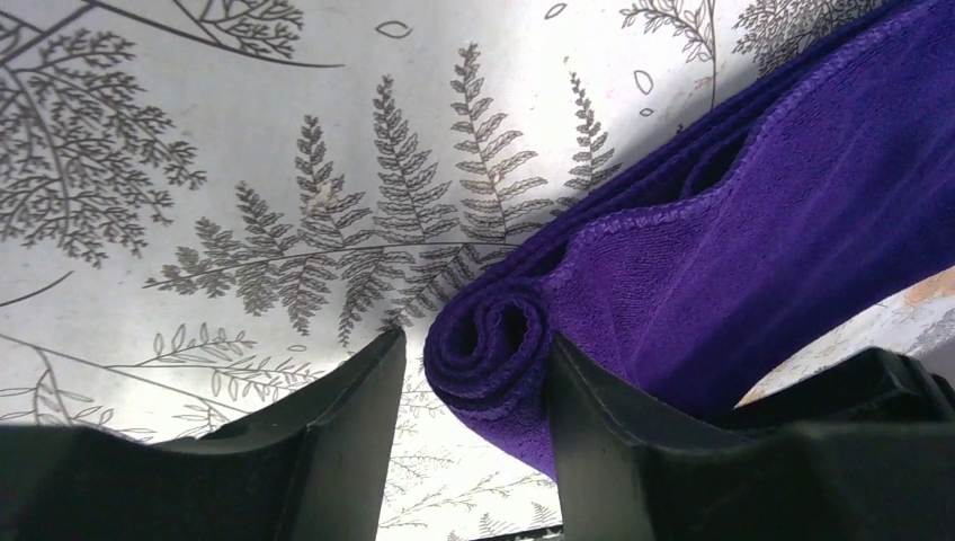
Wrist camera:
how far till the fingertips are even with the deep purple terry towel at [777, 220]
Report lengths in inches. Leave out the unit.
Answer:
1.6
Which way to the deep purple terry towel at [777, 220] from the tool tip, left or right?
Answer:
right
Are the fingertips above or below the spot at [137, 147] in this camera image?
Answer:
below
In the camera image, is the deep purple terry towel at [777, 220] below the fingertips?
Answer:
no
